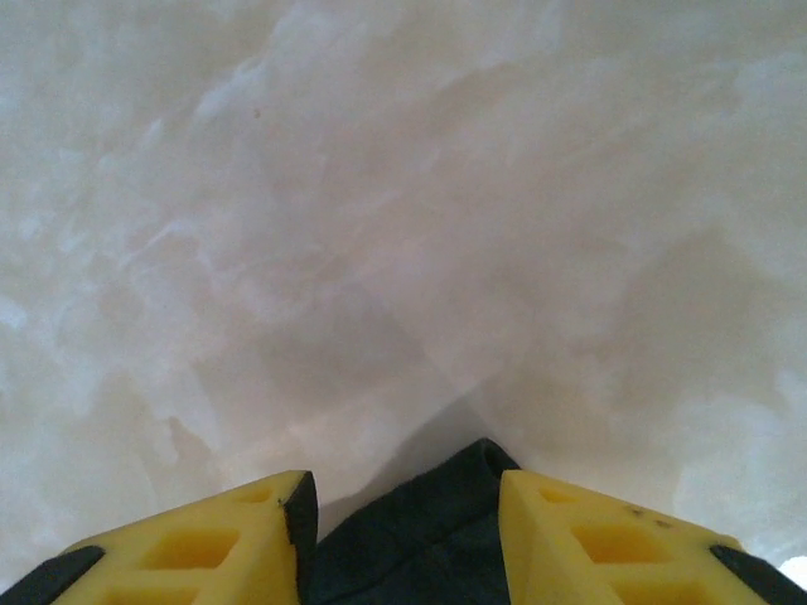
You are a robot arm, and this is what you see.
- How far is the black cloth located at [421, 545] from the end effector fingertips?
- About 1.8 cm.
